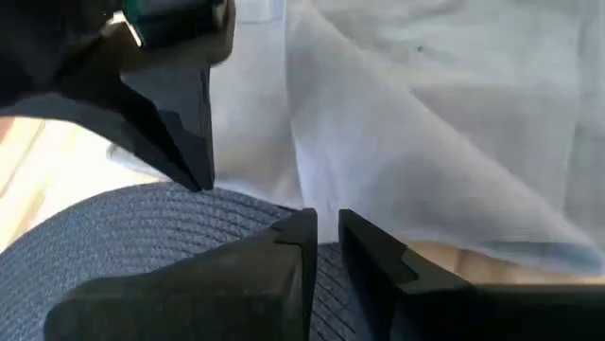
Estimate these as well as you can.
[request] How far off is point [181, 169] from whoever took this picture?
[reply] 12.9 cm
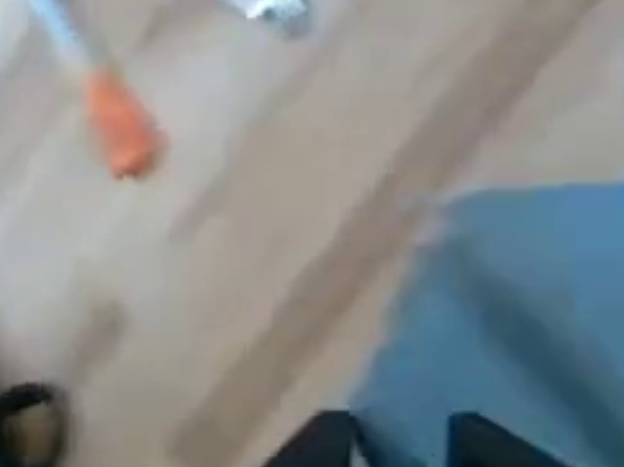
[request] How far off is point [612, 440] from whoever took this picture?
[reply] 17.9 cm
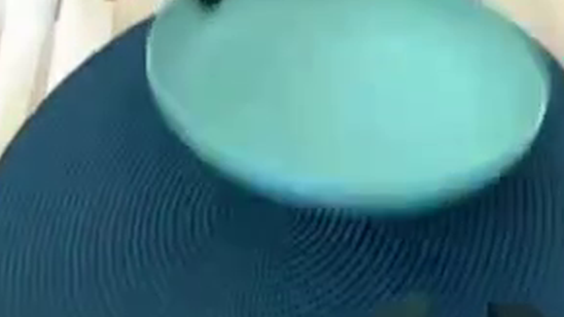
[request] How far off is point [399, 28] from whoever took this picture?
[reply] 37.5 cm
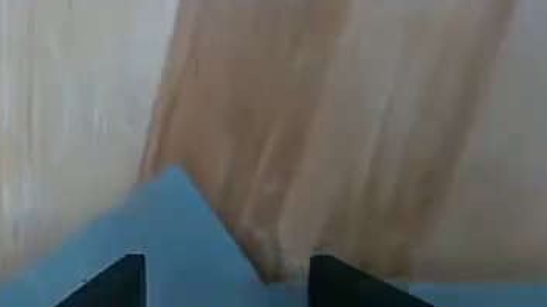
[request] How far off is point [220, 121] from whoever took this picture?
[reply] 11.0 cm
